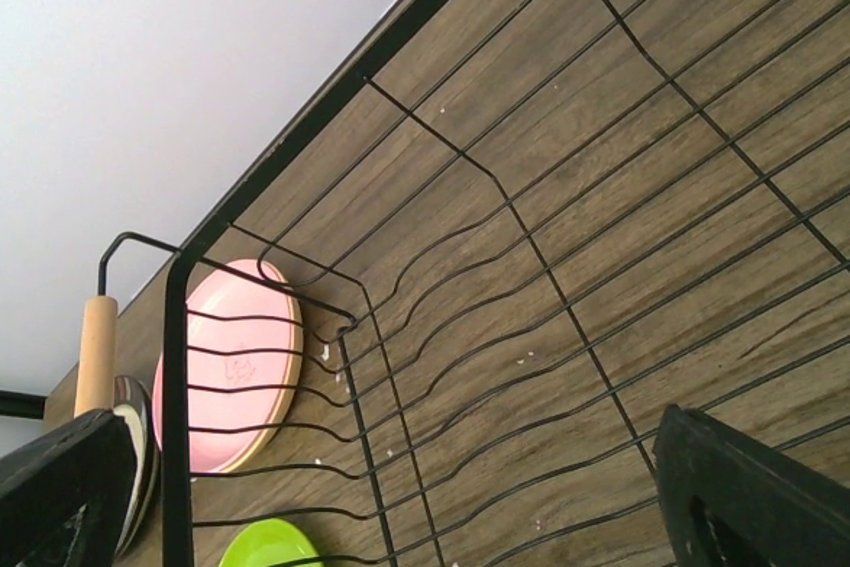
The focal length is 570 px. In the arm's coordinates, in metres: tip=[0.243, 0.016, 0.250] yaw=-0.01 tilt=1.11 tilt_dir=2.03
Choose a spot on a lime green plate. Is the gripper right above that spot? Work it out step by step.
Lime green plate: at (268, 543)
Where the gripper would land: (752, 505)
Gap right in the image ≈ -0.334 m
Gap up in the image ≈ -0.018 m
Image right, in the arm's axes = (cos(yaw), sin(yaw)) = (cos(-0.01), sin(-0.01)) = (1.000, -0.010)
Image up, in the arm's axes = (-sin(yaw), cos(yaw)) = (0.010, 1.000)
Move = gap right * image right + gap up * image up = -0.334 * (1.000, -0.010) + (-0.018) * (0.010, 1.000) = (-0.334, -0.015) m
New position = tip + move = (0.243, 0.016) + (-0.334, -0.015) = (-0.091, 0.001) m
Distance to move = sqrt((-0.334)^2 + (-0.015)^2) = 0.334 m
Lined up (within 0.02 m)? 0.334 >= 0.02, so no
